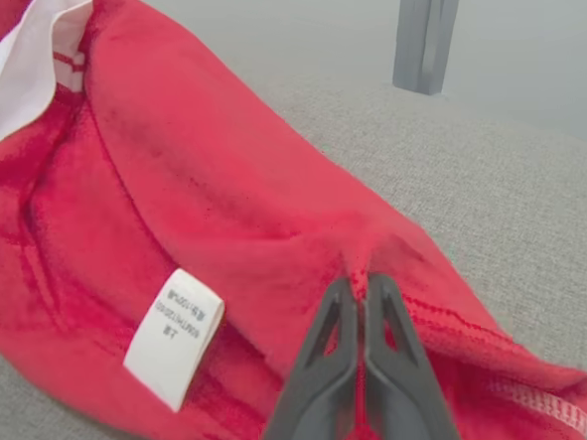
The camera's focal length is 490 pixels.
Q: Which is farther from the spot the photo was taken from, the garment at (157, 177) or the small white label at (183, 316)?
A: The garment.
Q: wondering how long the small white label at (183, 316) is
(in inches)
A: 1.2 in.
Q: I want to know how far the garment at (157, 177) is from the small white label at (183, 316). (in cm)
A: 6.1 cm.
